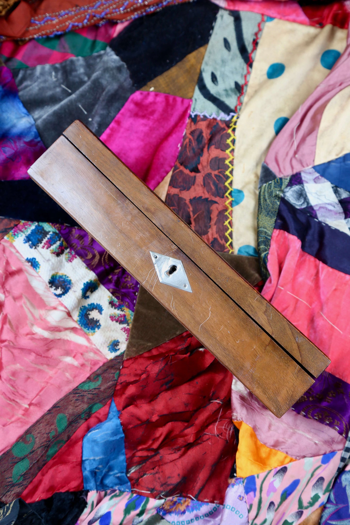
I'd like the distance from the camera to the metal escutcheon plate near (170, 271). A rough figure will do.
41 centimetres.
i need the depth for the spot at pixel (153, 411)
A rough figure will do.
47 centimetres.
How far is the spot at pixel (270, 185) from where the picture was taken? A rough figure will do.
52 centimetres.
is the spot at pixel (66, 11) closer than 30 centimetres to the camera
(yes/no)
No.
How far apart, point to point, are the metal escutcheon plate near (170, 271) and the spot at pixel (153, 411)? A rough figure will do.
15 centimetres.
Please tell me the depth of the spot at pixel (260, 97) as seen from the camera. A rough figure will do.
55 centimetres.
